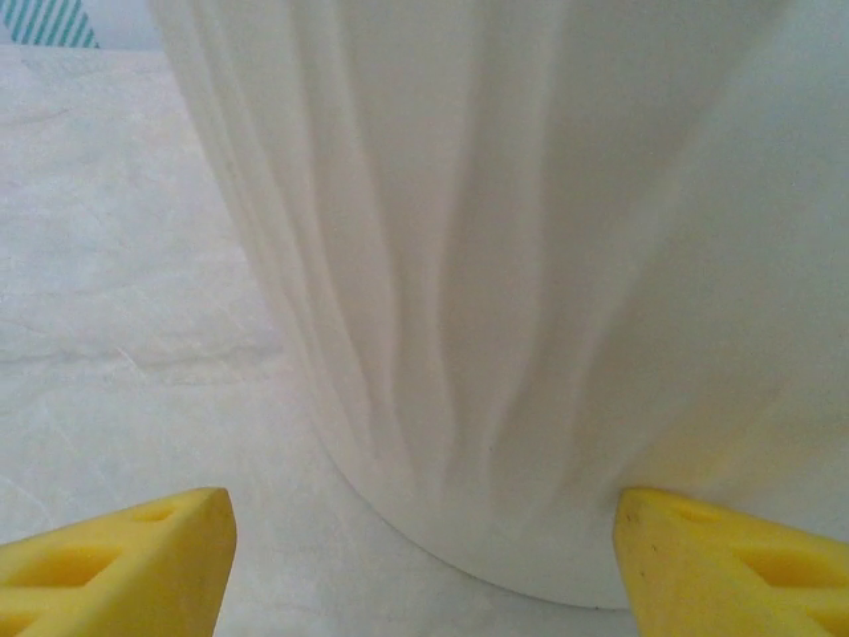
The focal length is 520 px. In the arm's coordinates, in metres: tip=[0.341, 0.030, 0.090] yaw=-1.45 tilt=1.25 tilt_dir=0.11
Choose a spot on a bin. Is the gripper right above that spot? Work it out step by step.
Bin: at (531, 266)
Where the gripper would land: (424, 636)
Gap right in the image ≈ 0.012 m
Gap up in the image ≈ 0.012 m
Image right, in the arm's axes = (cos(yaw), sin(yaw)) = (cos(-1.45), sin(-1.45)) = (0.121, -0.993)
Image up, in the arm's axes = (-sin(yaw), cos(yaw)) = (0.993, 0.121)
Move = gap right × image right + gap up × image up = 0.012 × (0.121, -0.993) + 0.012 × (0.993, 0.121) = (0.013, -0.010) m
Target = tip + move = (0.341, 0.030) + (0.013, -0.010) = (0.354, 0.020) m
Length of the move = √(0.013² + (-0.010)²) = 0.016 m
Lined up (within 0.02 m)? 0.016 < 0.02, so yes
